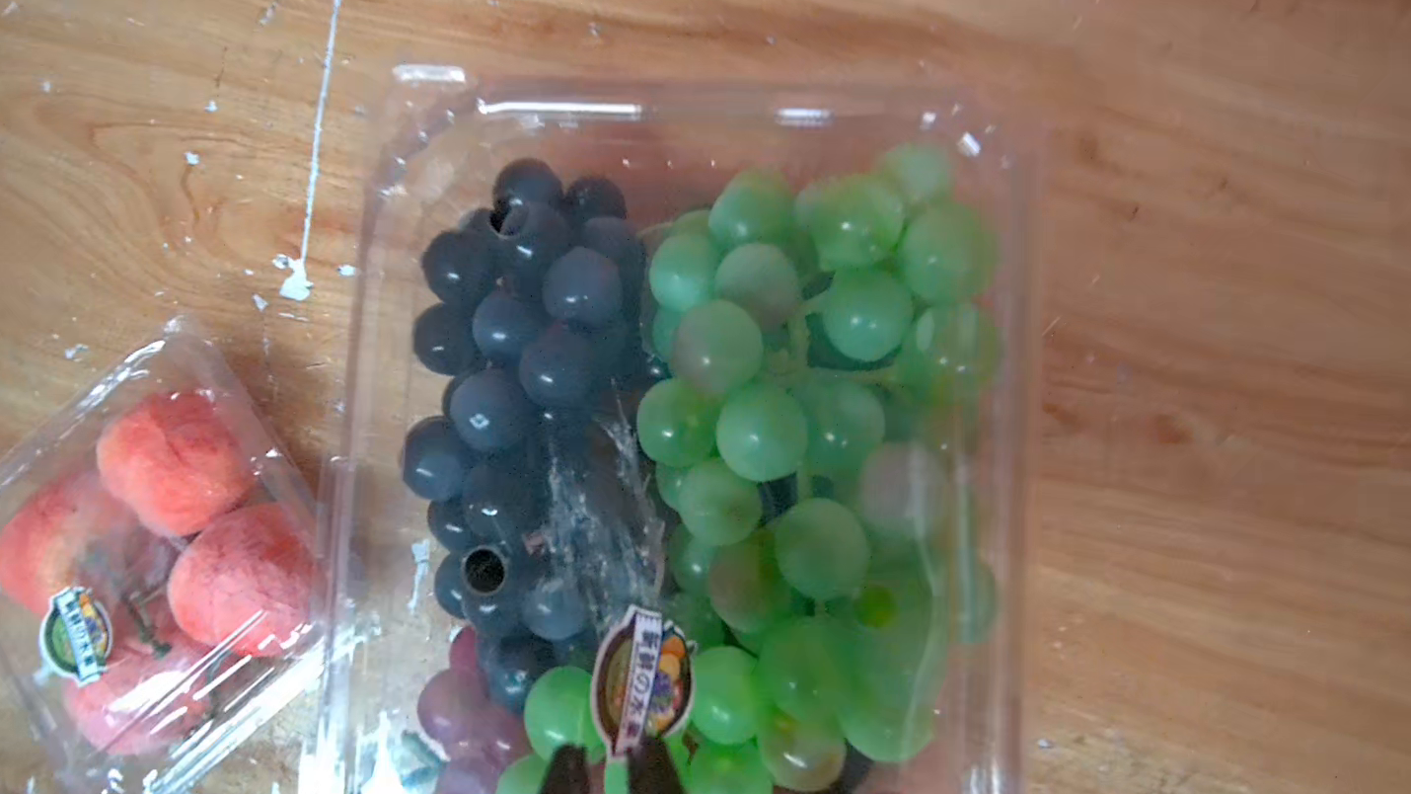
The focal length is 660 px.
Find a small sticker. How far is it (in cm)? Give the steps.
Location: (75, 633)
Edges: (44, 622), (112, 646)
Span in pixels = √((112 − 44)² + (646 − 622)²) = 72 px
True span ≈ 2.0 cm
Depth = focal length × true span ÷ span in pixels = 660 × 2.0 ÷ 72 = 18.3 cm
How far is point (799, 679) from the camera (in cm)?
13.5
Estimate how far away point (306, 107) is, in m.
0.232
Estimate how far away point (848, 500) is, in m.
0.132
